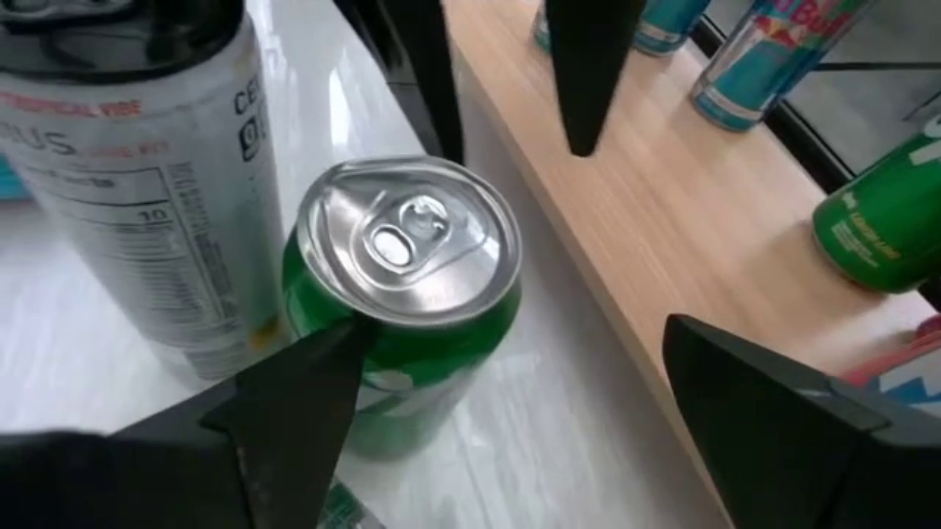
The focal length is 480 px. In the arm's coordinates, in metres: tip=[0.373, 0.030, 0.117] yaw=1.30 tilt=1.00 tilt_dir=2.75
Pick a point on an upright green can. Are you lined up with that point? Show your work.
Upright green can: at (405, 294)
Going straight down, the gripper lands at: (442, 472)
Gap right in the picture ≈ -0.026 m
Gap up in the picture ≈ 0.008 m
Picture right, in the arm's axes = (cos(yaw), sin(yaw)) = (cos(1.30), sin(1.30)) = (0.267, 0.964)
Picture up, in the arm's axes = (-sin(yaw), cos(yaw)) = (-0.964, 0.267)
Move = gap right × picture right + gap up × picture up = -0.026 × (0.267, 0.964) + 0.008 × (-0.964, 0.267) = (-0.015, -0.023) m
Goal = tip + move = (0.373, 0.030) + (-0.015, -0.023) = (0.358, 0.007) m
Length of the move = √((-0.015)² + (-0.023)²) = 0.027 m
Lined up (within 0.02 m)? 0.027 ≥ 0.02, so no
